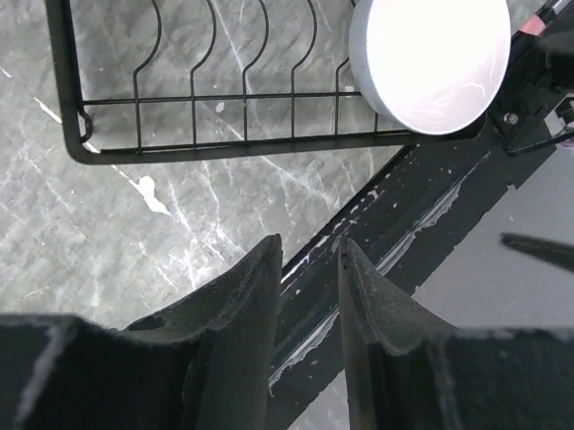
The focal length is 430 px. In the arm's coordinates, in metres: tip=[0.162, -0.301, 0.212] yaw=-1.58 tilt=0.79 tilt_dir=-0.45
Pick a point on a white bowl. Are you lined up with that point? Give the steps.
White bowl: pixel (431, 24)
Going straight down, the gripper lands at: (217, 171)
Gap right in the image ≈ 0.118 m
Gap up in the image ≈ 0.101 m
Image right, in the arm's axes = (cos(yaw), sin(yaw)) = (cos(-1.58), sin(-1.58)) = (-0.009, -1.000)
Image up, in the arm's axes = (-sin(yaw), cos(yaw)) = (1.000, -0.009)
Move = gap right × image right + gap up × image up = 0.118 × (-0.009, -1.000) + 0.101 × (1.000, -0.009) = (0.100, -0.119) m
New position = tip + move = (0.162, -0.301) + (0.100, -0.119) = (0.262, -0.420) m
Length of the move = √(0.100² + (-0.119)²) = 0.155 m
Lined up (within 0.02 m)? 0.155 ≥ 0.02, so no
